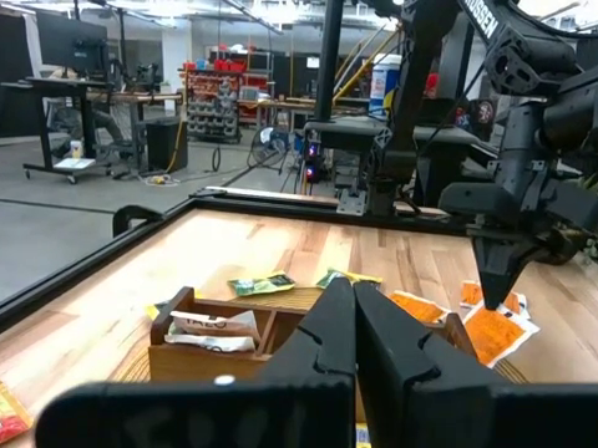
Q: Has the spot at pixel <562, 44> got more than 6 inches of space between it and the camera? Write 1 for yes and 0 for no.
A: 1
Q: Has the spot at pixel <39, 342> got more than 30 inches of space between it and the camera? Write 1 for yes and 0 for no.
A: 0
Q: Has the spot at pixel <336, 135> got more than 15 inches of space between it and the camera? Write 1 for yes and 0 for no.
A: 1
